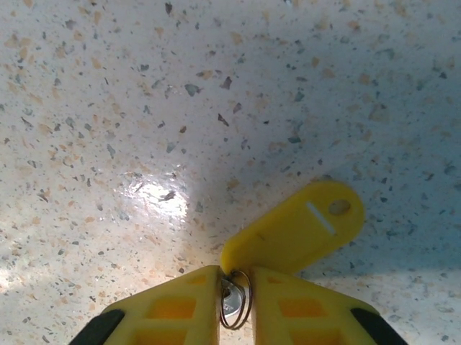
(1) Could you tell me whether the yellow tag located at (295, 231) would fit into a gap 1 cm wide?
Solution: No.
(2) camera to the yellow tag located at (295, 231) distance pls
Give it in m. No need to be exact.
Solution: About 0.08 m.
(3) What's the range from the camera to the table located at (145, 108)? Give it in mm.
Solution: About 82 mm.
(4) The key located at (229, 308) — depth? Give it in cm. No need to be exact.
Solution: About 10 cm.
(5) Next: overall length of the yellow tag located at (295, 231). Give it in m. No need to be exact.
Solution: About 0.04 m.
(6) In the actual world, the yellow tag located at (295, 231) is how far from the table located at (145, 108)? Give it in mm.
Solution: About 58 mm.
